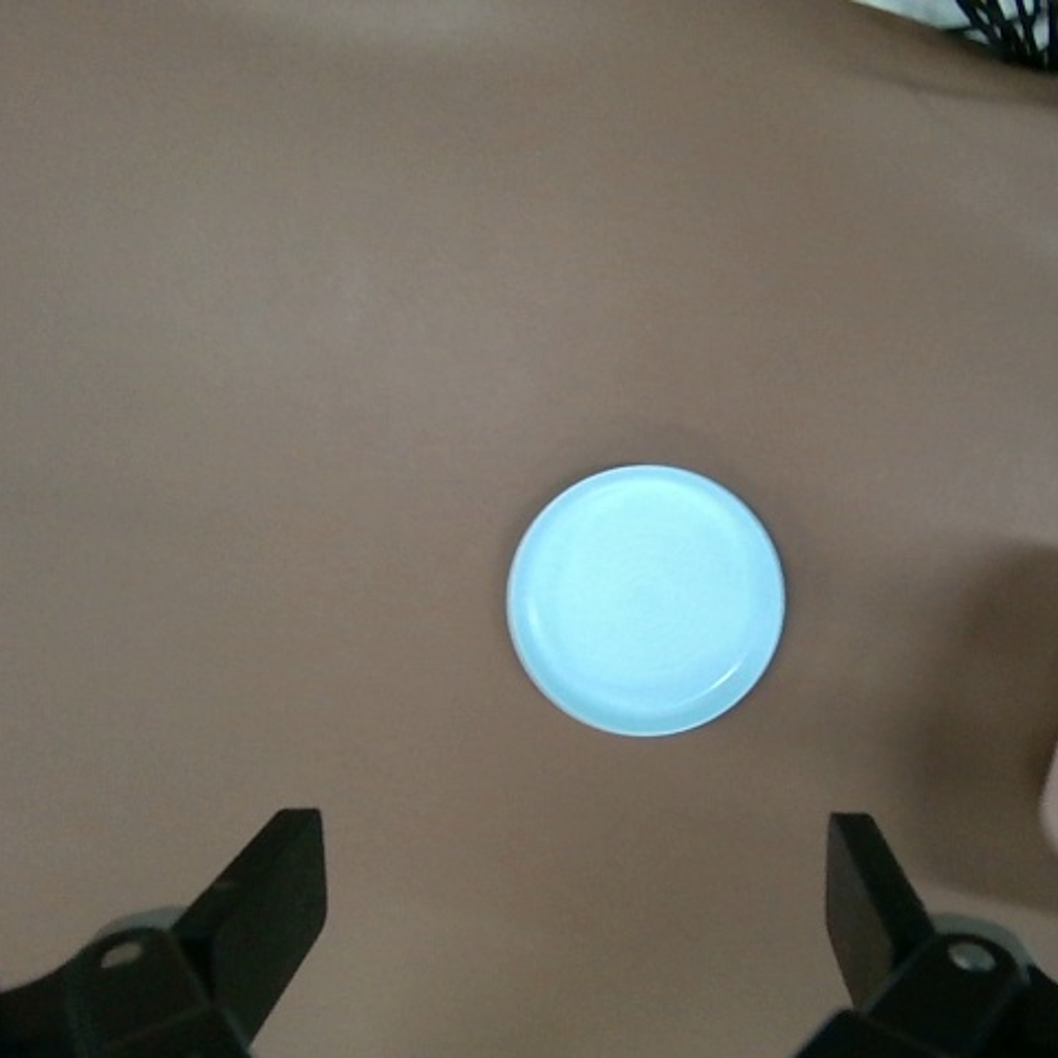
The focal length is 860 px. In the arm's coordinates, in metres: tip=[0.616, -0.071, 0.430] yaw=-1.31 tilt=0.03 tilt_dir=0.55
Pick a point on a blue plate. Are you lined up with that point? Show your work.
Blue plate: at (649, 574)
Going straight down, the gripper lands at: (620, 590)
Offset right in the image ≈ 0.020 m
Offset up in the image ≈ 0.010 m
Image right, in the arm's axes = (cos(yaw), sin(yaw)) = (cos(-1.31), sin(-1.31)) = (0.258, -0.966)
Image up, in the arm's axes = (-sin(yaw), cos(yaw)) = (0.966, 0.258)
Move = offset right × image right + offset up × image up = 0.020 × (0.258, -0.966) + 0.010 × (0.966, 0.258) = (0.015, -0.017) m
Goal = tip + move = (0.616, -0.071) + (0.015, -0.017) = (0.631, -0.088) m
Length of the move = √(0.015² + (-0.017)²) = 0.023 m
Lined up (within 0.02 m)? 0.023 ≥ 0.02, so no
